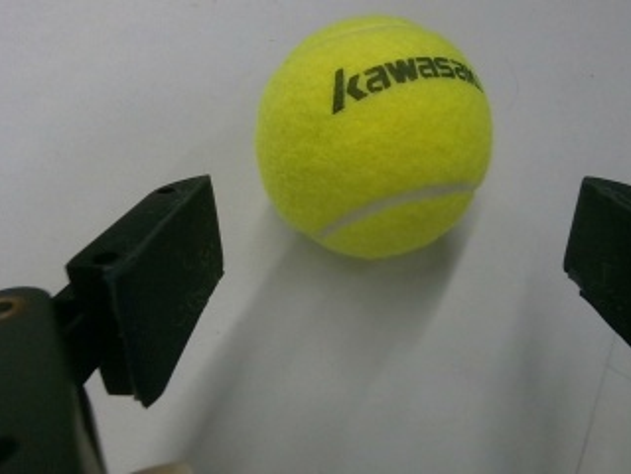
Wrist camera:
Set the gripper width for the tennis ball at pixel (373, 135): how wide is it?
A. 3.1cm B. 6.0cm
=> B. 6.0cm
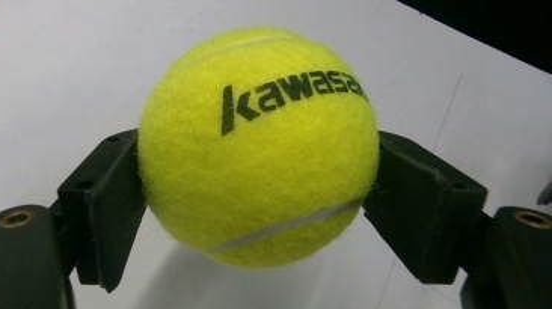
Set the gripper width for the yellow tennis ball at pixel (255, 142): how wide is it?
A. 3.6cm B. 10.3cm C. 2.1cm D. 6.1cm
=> D. 6.1cm
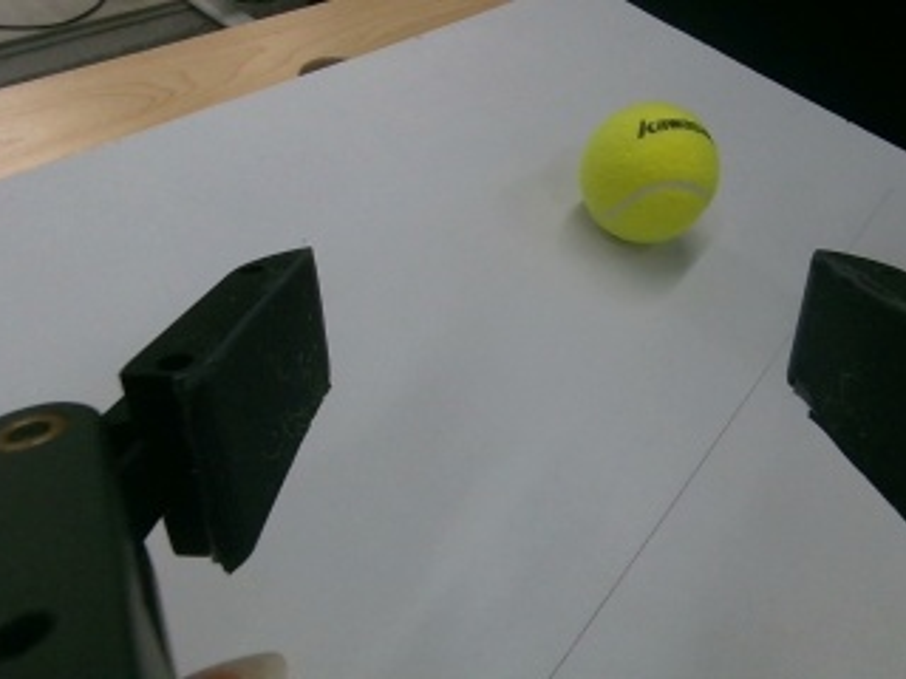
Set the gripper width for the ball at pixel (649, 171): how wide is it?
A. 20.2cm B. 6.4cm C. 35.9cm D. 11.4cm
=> B. 6.4cm
